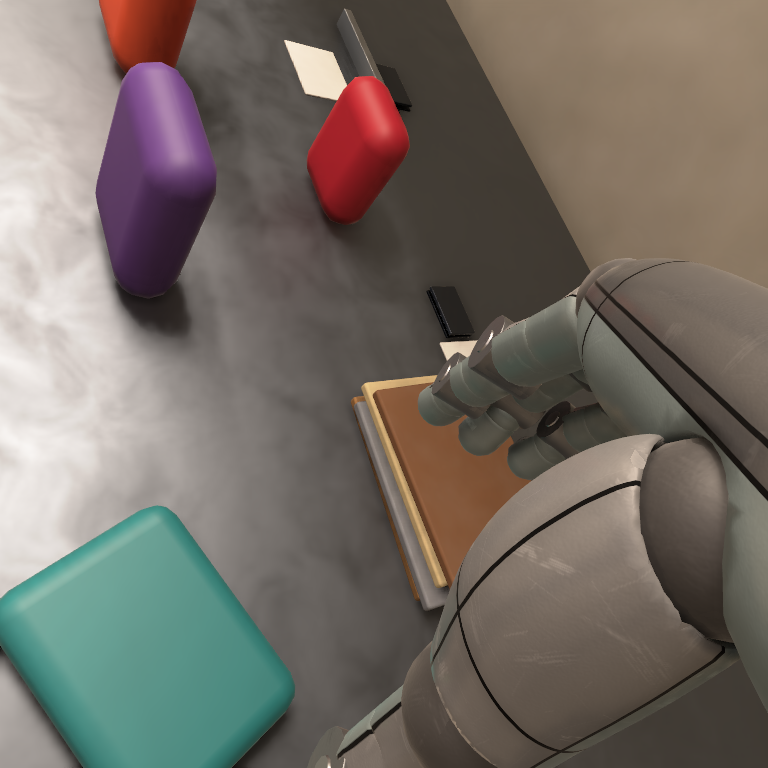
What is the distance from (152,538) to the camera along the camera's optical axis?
16.04 inches

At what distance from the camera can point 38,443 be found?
17.06 inches

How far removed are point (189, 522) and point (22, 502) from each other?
0.105 metres

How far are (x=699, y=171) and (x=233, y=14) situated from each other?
618 mm

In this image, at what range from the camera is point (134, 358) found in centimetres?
49.7

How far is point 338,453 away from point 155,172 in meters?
0.259

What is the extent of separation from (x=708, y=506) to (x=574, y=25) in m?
1.097

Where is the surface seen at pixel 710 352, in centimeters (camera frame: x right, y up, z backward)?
(4.6, 0.4, -9.2)

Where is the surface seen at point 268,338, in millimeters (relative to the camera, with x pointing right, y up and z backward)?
(-101, 40, -570)

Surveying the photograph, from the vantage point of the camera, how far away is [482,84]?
1010 millimetres

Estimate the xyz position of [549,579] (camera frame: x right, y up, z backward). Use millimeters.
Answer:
(22, -26, -88)

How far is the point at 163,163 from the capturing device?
1.360ft

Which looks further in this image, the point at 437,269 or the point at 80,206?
the point at 437,269

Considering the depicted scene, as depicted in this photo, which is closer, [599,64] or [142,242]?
[142,242]

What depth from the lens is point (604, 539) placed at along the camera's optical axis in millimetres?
84

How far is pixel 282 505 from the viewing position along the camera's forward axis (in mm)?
501

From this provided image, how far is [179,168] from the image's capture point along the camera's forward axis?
415 mm

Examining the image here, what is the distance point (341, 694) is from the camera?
45.6 centimetres

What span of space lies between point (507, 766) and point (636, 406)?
5.9cm

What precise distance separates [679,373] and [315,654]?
0.423m

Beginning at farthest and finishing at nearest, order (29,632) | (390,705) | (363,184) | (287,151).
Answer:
(287,151)
(363,184)
(29,632)
(390,705)

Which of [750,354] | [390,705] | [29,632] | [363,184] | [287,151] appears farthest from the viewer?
[287,151]

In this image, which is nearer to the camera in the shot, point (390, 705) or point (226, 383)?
point (390, 705)
